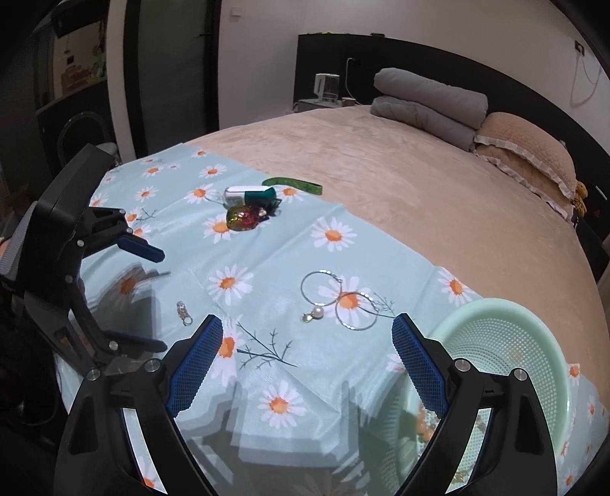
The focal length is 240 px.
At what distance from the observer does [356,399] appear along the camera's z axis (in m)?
0.171

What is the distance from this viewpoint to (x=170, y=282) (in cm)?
23.6

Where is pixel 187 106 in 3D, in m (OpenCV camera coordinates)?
(-0.810, -1.027, 1.247)

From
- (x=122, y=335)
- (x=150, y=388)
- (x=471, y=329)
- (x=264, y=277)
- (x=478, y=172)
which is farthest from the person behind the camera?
(x=478, y=172)

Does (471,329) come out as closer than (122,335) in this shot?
No

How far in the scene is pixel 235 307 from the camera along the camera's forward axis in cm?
22.9

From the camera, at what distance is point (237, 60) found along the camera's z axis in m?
1.253

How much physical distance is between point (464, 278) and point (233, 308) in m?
0.298

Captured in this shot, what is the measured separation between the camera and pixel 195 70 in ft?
3.631

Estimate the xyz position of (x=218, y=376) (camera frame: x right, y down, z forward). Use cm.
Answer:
(-7.5, 10.6, 17.5)

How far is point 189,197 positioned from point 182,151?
0.277m

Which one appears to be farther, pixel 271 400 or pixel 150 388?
pixel 271 400

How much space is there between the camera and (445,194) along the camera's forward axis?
0.446m

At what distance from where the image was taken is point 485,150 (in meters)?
0.835

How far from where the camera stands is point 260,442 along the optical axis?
0.139 meters

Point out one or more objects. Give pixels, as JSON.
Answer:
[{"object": "basket", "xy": [507, 336]}]

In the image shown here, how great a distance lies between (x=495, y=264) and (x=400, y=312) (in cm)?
23.1

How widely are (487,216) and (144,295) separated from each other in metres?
0.639
